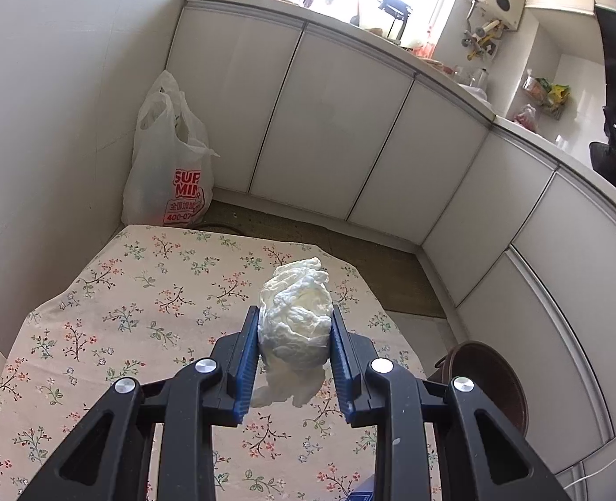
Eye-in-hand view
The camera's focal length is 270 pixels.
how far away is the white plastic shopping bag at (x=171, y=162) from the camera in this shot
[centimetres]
Looks like 65.7 centimetres.
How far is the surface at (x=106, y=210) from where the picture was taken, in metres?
That's 0.603 metres.
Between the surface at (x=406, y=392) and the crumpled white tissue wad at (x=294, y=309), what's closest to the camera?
I'd say the surface at (x=406, y=392).
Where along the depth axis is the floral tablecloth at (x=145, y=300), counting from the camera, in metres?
I'd estimate 0.317 metres.
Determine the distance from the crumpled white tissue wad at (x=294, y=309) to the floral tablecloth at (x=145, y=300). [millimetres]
Around 301 millimetres.
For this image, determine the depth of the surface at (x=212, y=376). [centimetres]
About 7.1 centimetres.
